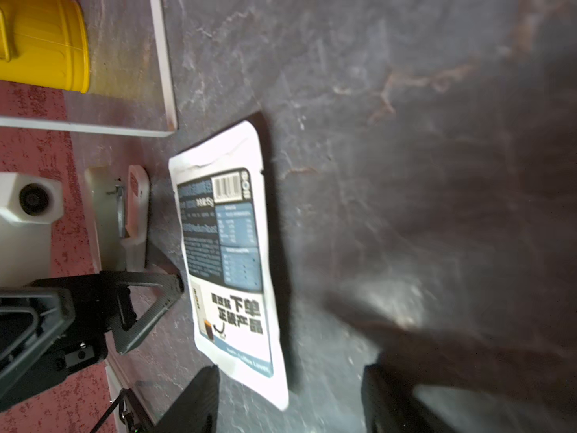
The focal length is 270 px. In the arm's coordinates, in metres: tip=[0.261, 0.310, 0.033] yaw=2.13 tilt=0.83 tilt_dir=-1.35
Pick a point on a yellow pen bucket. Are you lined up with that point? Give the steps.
Yellow pen bucket: pixel (6, 40)
Where the gripper would land if lowered vertically: (327, 353)
Gap right in the picture ≈ -0.330 m
Gap up in the picture ≈ 0.182 m
Picture right, in the arm's axes = (cos(yaw), sin(yaw)) = (cos(2.13), sin(2.13)) = (-0.531, 0.848)
Picture up, in the arm's axes = (-sin(yaw), cos(yaw)) = (-0.848, -0.531)
Move = gap right × picture right + gap up × picture up = -0.330 × (-0.531, 0.848) + 0.182 × (-0.848, -0.531) = (0.021, -0.376) m
Target = tip + move = (0.261, 0.310) + (0.021, -0.376) = (0.282, -0.066) m
Length of the move = √(0.021² + (-0.376)²) = 0.377 m
Lined up (within 0.02 m)? 0.377 ≥ 0.02, so no
